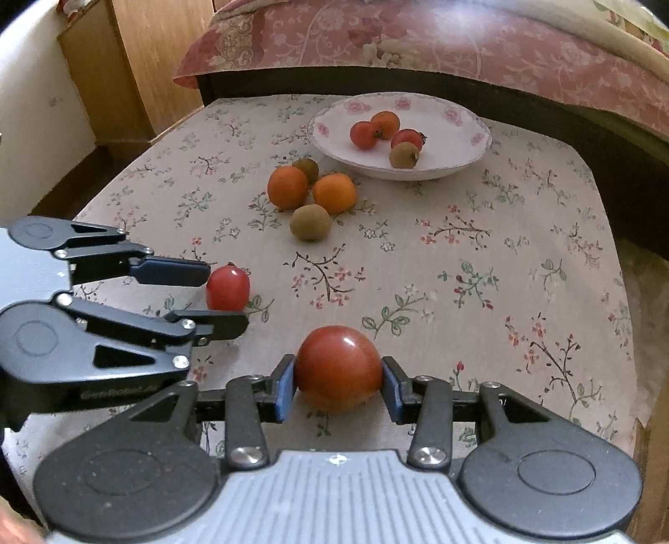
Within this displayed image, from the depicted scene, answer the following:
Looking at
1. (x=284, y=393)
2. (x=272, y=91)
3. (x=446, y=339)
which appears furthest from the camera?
(x=272, y=91)

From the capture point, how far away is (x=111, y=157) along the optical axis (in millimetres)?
903

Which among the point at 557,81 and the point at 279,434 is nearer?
the point at 279,434

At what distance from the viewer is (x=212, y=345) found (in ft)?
0.619

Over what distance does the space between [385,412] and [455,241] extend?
0.135 meters

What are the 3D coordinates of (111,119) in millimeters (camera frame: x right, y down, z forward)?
(-747, -570, 712)

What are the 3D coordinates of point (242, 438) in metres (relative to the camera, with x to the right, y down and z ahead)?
(-0.021, 0.032, 0.060)

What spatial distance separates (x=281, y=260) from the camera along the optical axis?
0.225 meters

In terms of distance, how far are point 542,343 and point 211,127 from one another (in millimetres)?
466

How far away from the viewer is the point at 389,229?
0.234 m

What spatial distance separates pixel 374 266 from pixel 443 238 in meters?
0.059

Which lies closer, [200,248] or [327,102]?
[200,248]

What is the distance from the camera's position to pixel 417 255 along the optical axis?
0.709 ft

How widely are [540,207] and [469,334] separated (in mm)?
157

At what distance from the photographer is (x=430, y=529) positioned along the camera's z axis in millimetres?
37

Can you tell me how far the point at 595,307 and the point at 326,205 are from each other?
22.3 cm

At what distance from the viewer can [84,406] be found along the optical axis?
8.3cm

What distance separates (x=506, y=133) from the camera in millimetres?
312

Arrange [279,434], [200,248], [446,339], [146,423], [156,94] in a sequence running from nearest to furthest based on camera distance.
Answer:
1. [146,423]
2. [279,434]
3. [446,339]
4. [200,248]
5. [156,94]

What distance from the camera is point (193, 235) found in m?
0.250

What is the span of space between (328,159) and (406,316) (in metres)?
0.193

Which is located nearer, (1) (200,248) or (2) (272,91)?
(1) (200,248)

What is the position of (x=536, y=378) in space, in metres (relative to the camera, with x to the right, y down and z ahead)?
(0.119, 0.052, 0.154)
